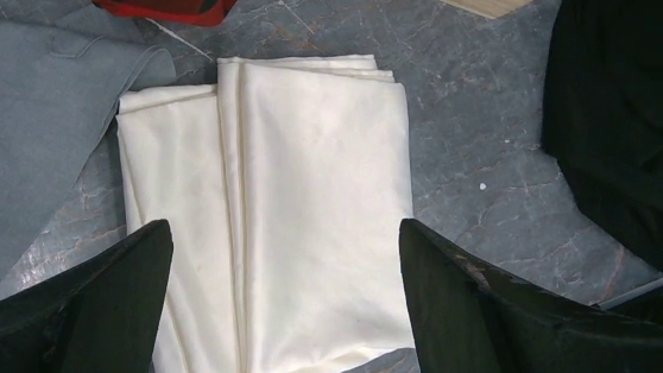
<question>How far forward is the black fabric at pixel (604, 87), measured from the fingertips along where the gripper points? Roughly is fine.</question>
<answer>266 millimetres.</answer>
<question>do i go right to grab the cream cloth at pixel (300, 179)? Yes or no?</question>
<answer>Yes.</answer>
<question>How far ahead of the fingertips, along the approach axis, is the cream cloth at pixel (300, 179)? Roughly is fine.</question>
<answer>134 millimetres.</answer>
<question>In this picture, the black fabric at pixel (604, 87) is left of the gripper or right?</question>
<answer>Right.</answer>
